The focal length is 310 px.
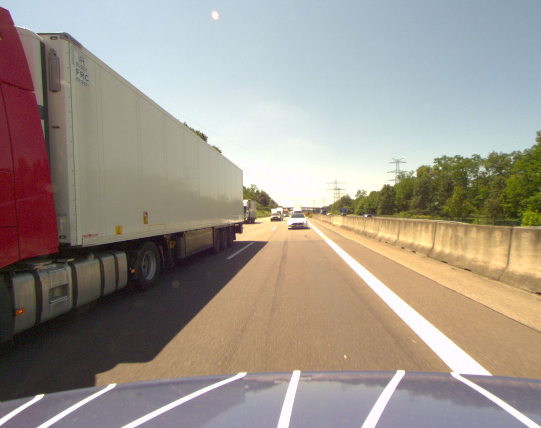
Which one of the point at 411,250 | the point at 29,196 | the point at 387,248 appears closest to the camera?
the point at 29,196

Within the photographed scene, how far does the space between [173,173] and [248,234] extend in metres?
16.6

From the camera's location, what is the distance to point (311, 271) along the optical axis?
8.38 m

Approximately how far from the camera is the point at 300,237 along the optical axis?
19.9 meters

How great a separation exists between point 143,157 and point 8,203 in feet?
9.88

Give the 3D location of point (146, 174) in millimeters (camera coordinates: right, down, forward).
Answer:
(-2479, -788, 6504)

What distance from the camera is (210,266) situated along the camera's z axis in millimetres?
10061

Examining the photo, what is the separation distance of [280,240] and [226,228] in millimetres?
5394

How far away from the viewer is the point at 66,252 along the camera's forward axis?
454 cm

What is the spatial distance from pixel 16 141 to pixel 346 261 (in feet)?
28.6

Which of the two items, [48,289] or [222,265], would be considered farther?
[222,265]

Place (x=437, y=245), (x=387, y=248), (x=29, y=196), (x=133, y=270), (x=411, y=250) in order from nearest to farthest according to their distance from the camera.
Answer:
(x=29, y=196)
(x=133, y=270)
(x=437, y=245)
(x=411, y=250)
(x=387, y=248)

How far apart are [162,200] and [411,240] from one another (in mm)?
9007

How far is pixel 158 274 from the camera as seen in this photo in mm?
7113

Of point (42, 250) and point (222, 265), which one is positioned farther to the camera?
point (222, 265)

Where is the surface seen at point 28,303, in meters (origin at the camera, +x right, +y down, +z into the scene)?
(-2.80, 1.05, 3.87)

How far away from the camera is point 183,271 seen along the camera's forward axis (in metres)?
9.32

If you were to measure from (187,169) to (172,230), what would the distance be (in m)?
2.05

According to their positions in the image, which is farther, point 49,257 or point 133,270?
point 133,270

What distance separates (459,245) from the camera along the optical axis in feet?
26.0

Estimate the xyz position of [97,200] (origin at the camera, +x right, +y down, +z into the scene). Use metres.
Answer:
(-2.64, -0.19, 5.00)

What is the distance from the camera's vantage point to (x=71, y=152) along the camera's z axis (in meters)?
4.56

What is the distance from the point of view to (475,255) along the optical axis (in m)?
7.19
